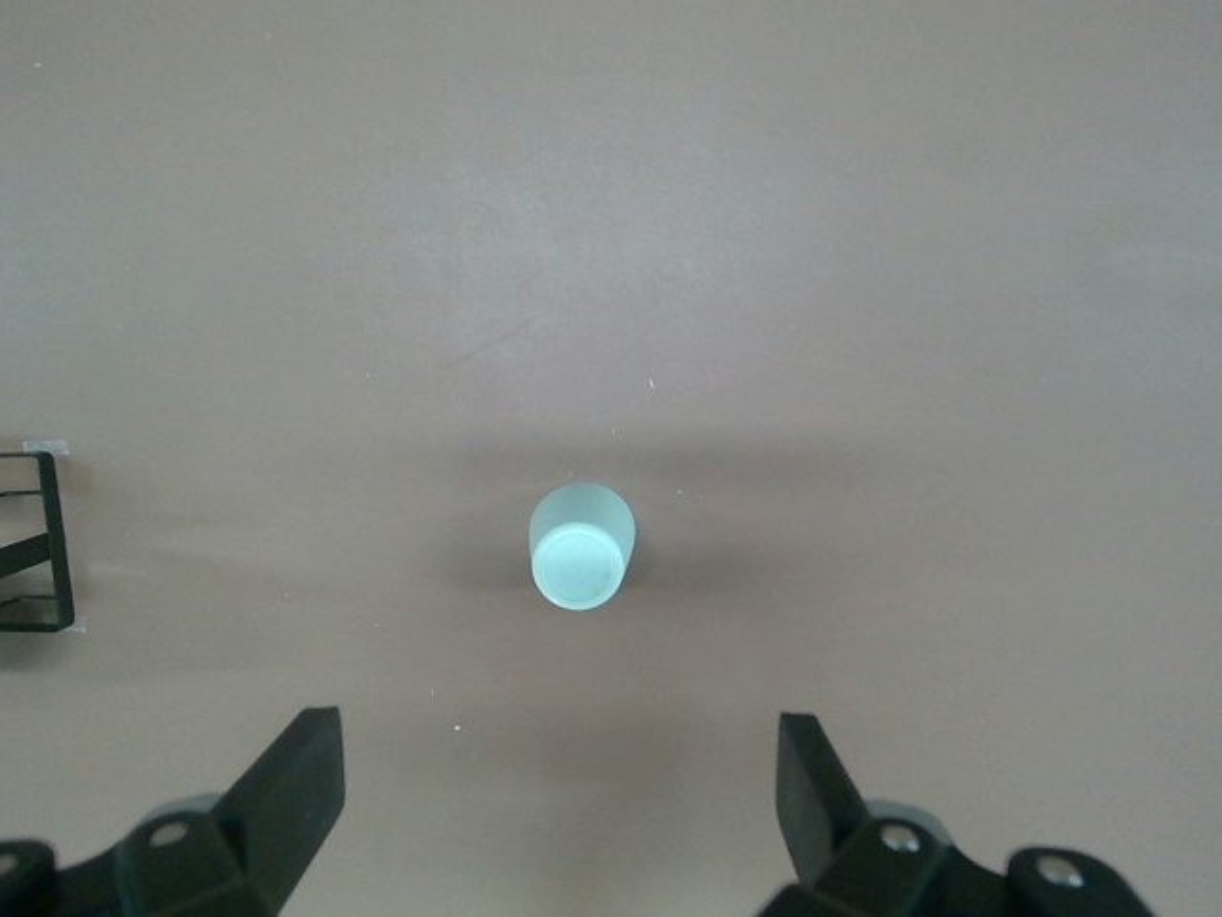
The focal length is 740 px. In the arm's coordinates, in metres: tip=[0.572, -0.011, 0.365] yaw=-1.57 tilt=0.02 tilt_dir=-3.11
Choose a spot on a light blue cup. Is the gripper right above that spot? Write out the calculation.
Light blue cup: pixel (583, 526)
Going straight down, the gripper lands at: (595, 472)
Error right in the picture ≈ -0.006 m
Error up in the picture ≈ -0.019 m
Picture right, in the arm's axes = (cos(yaw), sin(yaw)) = (cos(-1.57), sin(-1.57)) = (0.001, -1.000)
Picture up, in the arm's axes = (-sin(yaw), cos(yaw)) = (1.000, 0.001)
Move = error right × picture right + error up × picture up = -0.006 × (0.001, -1.000) + (-0.019) × (1.000, 0.001) = (-0.019, 0.006) m
Target = tip + move = (0.572, -0.011) + (-0.019, 0.006) = (0.553, -0.005) m
Length of the move = √((-0.019)² + 0.006²) = 0.01992 m
Lined up (within 0.02 m)? 0.01992 < 0.02, so yes
